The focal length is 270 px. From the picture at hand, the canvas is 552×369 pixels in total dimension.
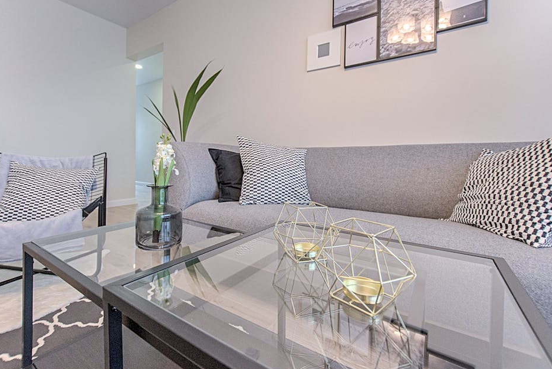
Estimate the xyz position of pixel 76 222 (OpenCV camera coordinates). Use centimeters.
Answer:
(-99, 19, 130)

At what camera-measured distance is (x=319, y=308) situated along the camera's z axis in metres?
0.53

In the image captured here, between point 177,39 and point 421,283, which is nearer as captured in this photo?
point 421,283

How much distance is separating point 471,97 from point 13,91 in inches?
160

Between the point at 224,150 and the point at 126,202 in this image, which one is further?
the point at 126,202

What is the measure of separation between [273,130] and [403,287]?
71.8 inches

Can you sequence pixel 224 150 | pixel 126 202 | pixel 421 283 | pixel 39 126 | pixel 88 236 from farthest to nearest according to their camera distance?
pixel 126 202, pixel 39 126, pixel 224 150, pixel 88 236, pixel 421 283

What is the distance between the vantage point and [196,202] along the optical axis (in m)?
1.64

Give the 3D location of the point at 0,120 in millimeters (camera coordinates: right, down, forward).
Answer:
(-2849, -659, 2600)

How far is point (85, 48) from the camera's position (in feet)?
10.5

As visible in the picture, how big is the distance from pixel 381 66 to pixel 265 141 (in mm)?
1037

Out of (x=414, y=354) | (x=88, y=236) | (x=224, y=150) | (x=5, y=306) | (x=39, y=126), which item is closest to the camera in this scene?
(x=414, y=354)

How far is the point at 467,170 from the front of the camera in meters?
1.31

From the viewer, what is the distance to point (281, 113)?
2206 millimetres

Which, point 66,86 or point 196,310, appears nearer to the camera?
point 196,310

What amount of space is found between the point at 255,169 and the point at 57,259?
1.05 m

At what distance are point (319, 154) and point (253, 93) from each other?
1.00 metres

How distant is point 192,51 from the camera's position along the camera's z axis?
2.80m

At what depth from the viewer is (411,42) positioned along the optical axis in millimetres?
1652

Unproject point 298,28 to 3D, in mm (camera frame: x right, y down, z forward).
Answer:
(168, -1235, 2082)

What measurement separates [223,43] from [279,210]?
1984mm

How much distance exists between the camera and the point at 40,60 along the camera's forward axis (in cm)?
285

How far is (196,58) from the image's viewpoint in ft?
9.09
